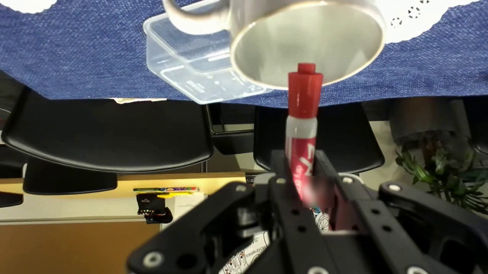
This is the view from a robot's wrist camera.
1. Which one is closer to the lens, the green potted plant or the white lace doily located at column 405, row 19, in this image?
the white lace doily
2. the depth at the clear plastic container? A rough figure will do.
0.29 metres
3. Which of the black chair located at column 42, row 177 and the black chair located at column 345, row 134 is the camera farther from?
the black chair located at column 42, row 177
